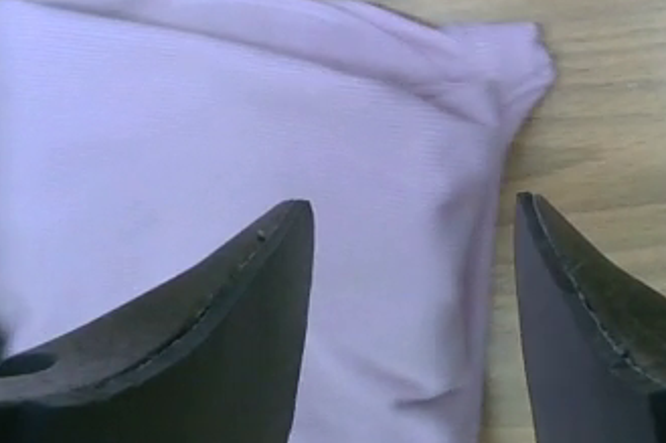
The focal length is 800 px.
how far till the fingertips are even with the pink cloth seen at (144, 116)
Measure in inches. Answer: The remaining forward travel before the fingers are even with the pink cloth is 3.0 inches.
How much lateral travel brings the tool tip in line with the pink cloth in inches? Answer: Relative to the jaws, the side-to-side position of the pink cloth is 3.4 inches left.
